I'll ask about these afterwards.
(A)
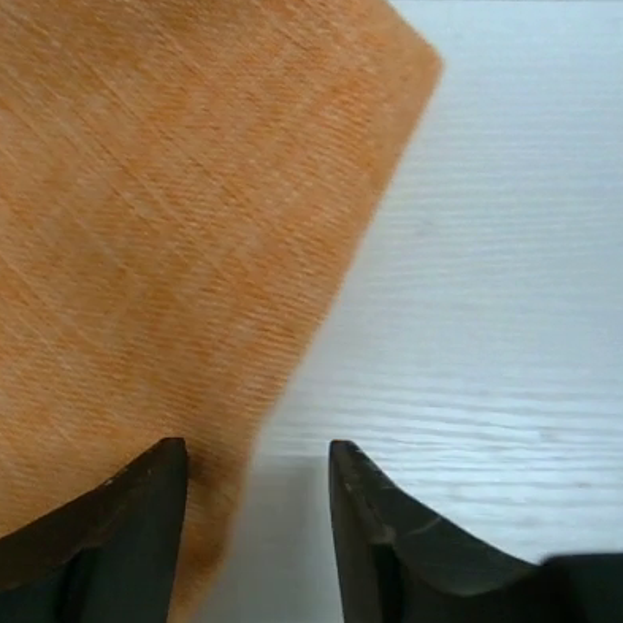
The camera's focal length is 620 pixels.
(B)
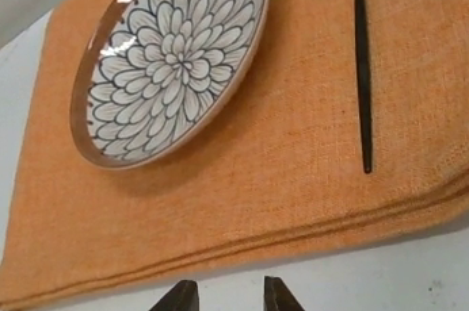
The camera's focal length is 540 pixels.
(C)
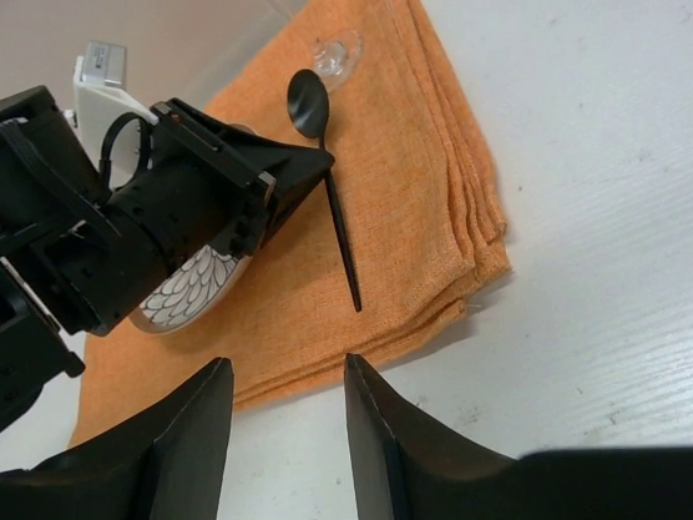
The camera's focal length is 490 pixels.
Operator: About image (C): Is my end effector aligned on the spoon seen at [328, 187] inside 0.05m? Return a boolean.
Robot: False
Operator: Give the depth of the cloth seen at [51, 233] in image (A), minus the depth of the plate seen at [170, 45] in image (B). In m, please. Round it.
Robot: -0.27m.
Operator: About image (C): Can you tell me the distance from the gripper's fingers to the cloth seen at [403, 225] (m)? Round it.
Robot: Roughly 0.19m.
